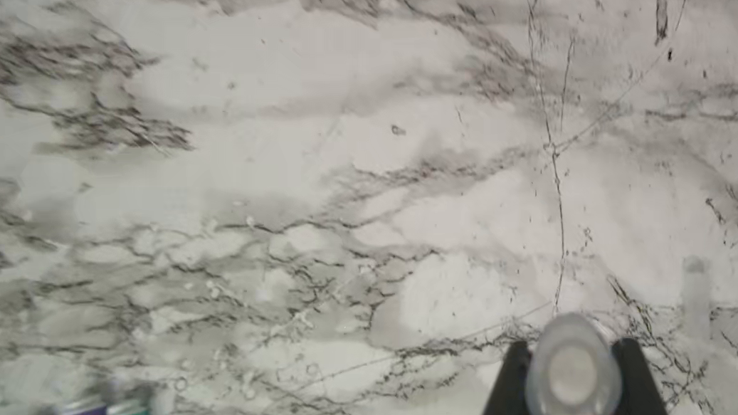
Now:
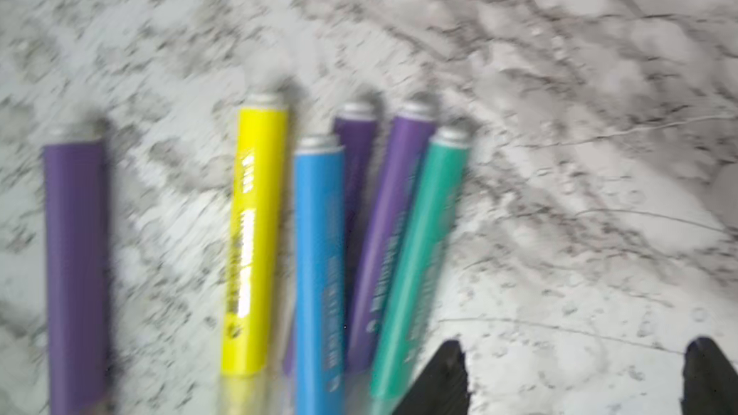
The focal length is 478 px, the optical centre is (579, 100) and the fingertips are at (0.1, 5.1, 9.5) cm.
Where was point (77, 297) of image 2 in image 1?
out of view
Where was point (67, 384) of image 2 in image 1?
out of view
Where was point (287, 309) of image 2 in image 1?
out of view
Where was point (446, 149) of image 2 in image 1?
out of view
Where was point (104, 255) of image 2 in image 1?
out of view
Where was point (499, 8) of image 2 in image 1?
[151, 283]
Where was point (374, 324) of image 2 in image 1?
out of view
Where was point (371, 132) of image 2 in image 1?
out of view
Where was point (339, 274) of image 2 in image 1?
out of view
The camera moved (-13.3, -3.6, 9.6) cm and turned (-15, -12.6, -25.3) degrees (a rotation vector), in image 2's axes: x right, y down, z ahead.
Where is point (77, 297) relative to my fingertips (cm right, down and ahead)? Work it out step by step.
Same point in image 1: out of view, so can't triangulate
Depth ≈ 17.7 cm
Right of the camera ≈ -18.6 cm
Down from the camera ≈ 6.8 cm
From the fingertips = (right, down, depth) - fingertips = (-18.6, 6.8, 17.7) - (0.1, 5.1, 9.5) = (-18.7, 1.7, 8.2) cm
Between the fingers? no
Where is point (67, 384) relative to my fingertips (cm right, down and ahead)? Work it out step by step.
Same point in image 1: out of view, so can't triangulate
Depth ≈ 17.5 cm
Right of the camera ≈ -18.8 cm
Down from the camera ≈ 9.7 cm
From the fingertips = (right, down, depth) - fingertips = (-18.8, 9.7, 17.5) - (0.1, 5.1, 9.5) = (-18.9, 4.6, 8.0) cm
Between the fingers? no
